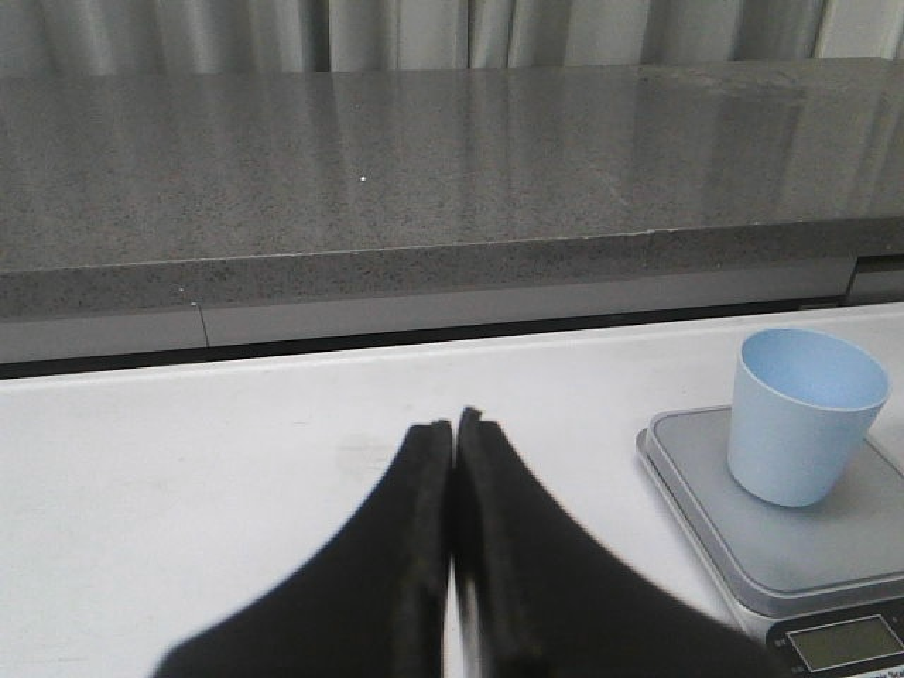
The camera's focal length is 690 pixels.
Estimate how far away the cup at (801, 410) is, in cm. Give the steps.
Actual span ≈ 10.2 cm
Edges: (771, 502), (827, 333)
Span in the image = √((827 - 771)² + (502 - 333)²) = 178 px
Depth = focal length · actual span / span in the image = 690 · 10.2 / 178 = 39.5 cm
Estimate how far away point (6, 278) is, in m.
0.514
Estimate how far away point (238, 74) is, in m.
1.043
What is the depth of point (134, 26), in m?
1.021
